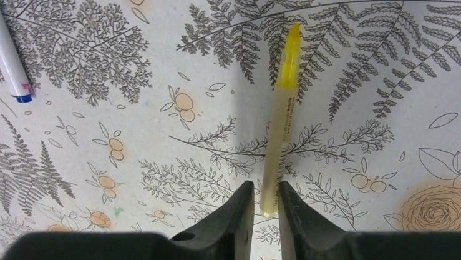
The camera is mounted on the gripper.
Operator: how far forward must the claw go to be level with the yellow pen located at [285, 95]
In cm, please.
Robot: about 1.9 centimetres
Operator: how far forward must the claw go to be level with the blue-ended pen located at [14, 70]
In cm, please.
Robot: about 4.8 centimetres
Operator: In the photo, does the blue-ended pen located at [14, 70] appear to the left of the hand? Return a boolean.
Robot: true
